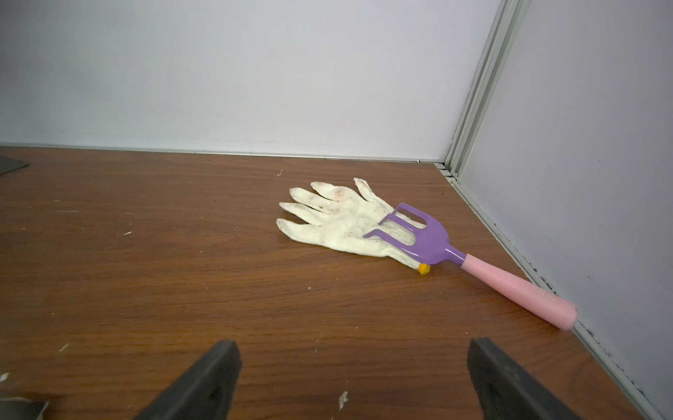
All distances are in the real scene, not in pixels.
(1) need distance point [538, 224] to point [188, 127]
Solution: 58.7 centimeters
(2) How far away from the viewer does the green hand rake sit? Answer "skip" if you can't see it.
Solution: skip
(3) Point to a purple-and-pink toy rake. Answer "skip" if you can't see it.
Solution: [437, 247]
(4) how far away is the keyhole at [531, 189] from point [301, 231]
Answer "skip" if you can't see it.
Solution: skip
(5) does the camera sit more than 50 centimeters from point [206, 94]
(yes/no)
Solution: No
